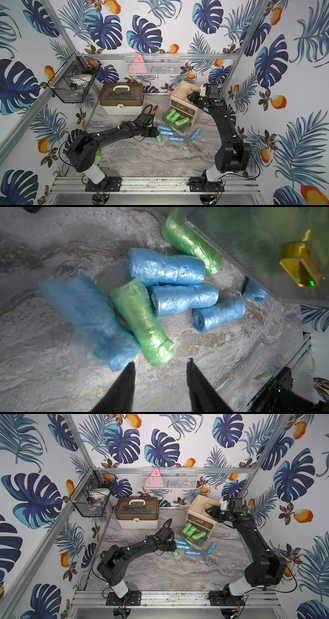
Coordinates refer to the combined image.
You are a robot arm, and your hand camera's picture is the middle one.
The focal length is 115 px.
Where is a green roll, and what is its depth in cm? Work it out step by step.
Pixel: (142, 320)
Endpoints: (123, 285), (167, 361)
Apparent size = √((167 - 123)² + (361 - 285)²) = 88 px
True size ≈ 10.5 cm
Distance from the camera = focal length × true size / apparent size = 115 × 10.5 / 88 = 13.7 cm
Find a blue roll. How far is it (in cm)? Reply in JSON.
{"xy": [93, 320], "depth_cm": 11.0}
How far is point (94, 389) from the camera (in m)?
0.142
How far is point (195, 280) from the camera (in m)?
0.158
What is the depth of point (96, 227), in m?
0.137
